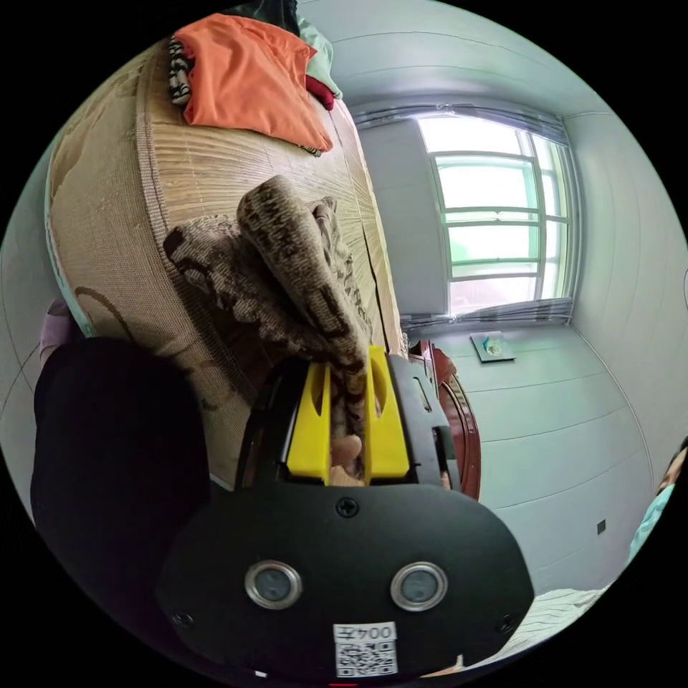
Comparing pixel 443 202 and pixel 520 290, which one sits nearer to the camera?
pixel 443 202

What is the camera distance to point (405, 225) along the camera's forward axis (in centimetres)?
229.7

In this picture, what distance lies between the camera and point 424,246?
240.9cm

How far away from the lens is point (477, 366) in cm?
238.7

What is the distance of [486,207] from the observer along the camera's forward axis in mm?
1951

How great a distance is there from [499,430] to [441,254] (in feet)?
7.556

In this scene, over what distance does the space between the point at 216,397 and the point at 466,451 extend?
201.7 cm

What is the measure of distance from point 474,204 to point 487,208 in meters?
0.200

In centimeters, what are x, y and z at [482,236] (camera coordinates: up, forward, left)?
(161.3, 222.3, -194.7)

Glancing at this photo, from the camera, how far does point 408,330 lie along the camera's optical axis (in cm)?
304.9

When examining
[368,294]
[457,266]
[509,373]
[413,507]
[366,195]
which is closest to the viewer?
[413,507]

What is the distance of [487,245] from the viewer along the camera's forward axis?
227.7 centimetres

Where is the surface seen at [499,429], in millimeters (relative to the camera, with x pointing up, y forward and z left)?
(-813, 1640, -1580)

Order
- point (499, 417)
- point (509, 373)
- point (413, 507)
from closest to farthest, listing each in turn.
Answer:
point (413, 507), point (499, 417), point (509, 373)

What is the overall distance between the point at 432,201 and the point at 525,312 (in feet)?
7.419

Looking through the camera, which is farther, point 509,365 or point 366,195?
point 509,365

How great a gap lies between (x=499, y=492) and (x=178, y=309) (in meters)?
2.195

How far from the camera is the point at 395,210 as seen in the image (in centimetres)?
220.8

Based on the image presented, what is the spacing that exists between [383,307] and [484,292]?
100.96 inches

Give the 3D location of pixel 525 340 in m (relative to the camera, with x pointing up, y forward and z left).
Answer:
(0.152, 2.414, -2.801)

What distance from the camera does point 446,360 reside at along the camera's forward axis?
2536 mm

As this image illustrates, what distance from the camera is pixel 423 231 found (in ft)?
7.545

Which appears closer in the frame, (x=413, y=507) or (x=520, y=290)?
(x=413, y=507)
